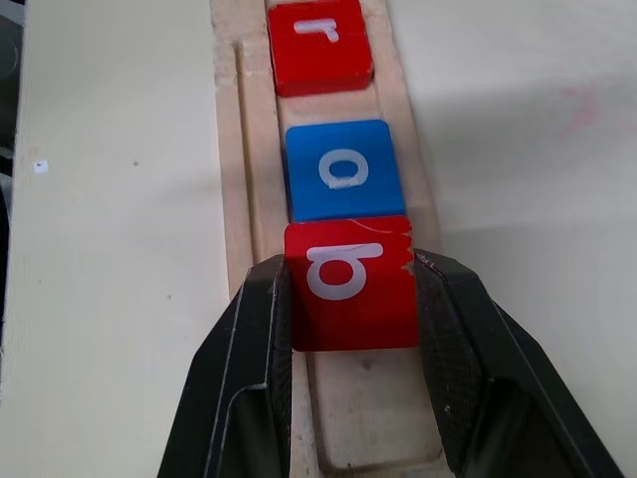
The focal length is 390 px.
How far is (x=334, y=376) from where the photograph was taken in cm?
10.5

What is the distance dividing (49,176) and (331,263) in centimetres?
10.8

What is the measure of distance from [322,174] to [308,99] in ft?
0.12

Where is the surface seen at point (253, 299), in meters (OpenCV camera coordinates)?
(-0.011, 0.011, 0.074)

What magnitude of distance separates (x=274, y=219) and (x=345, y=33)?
2.62 inches

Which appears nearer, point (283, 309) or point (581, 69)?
point (283, 309)

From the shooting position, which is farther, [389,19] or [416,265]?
[389,19]

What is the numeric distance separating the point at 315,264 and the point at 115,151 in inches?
3.47

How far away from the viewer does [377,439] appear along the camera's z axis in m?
0.10

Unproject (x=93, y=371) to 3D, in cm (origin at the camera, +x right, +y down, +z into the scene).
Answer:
(-6.6, 4.0, 11.7)

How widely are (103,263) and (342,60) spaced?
101 millimetres

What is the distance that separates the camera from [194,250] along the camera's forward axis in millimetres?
125

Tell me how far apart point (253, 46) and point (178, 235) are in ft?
0.23

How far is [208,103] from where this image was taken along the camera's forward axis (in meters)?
0.14

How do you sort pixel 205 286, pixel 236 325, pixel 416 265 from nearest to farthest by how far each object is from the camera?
pixel 236 325 → pixel 416 265 → pixel 205 286

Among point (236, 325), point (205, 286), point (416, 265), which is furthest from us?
point (205, 286)

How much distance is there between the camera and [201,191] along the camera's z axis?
0.426 feet

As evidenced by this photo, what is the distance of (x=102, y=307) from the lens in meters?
0.12

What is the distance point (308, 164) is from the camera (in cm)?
11.2

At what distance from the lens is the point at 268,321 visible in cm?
6.9

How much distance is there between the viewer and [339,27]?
0.13 meters

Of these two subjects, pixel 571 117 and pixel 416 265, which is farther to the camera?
pixel 571 117

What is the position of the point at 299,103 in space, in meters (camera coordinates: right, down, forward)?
(-0.005, -0.045, 0.130)
